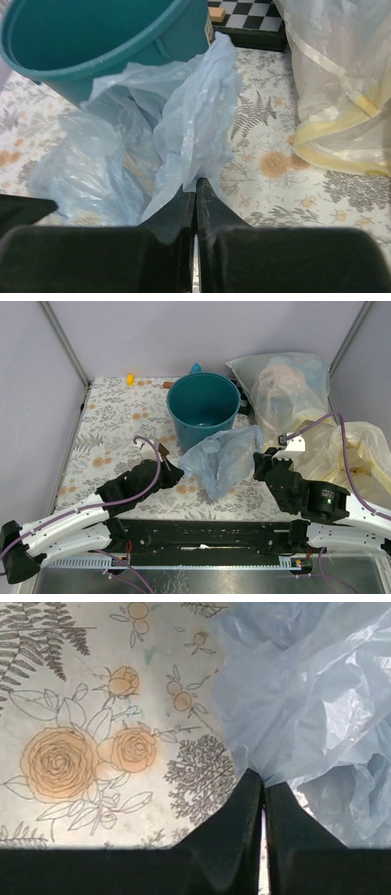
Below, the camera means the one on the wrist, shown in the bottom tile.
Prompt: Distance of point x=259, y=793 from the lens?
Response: Close to 122 mm.

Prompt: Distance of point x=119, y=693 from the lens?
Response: Close to 296 mm.

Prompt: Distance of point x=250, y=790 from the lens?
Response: Close to 123 mm.

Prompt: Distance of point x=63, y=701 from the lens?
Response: Close to 282 mm.

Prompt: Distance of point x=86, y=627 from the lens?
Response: Close to 287 mm.

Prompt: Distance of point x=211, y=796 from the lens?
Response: Close to 324 mm.

